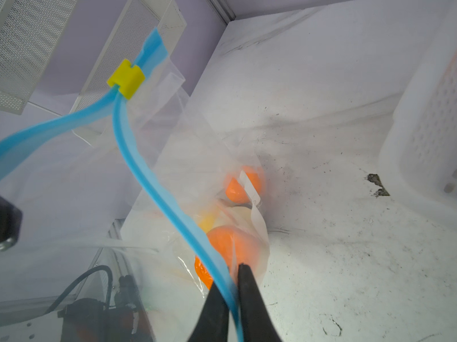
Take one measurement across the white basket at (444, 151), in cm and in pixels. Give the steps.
Real size ≈ 15.5 cm
Edges: (443, 22), (443, 224)
Size in the image = 224 − 22 = 202 px
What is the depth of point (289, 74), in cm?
38.1
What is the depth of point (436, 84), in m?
0.161
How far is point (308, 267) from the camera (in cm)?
25.8
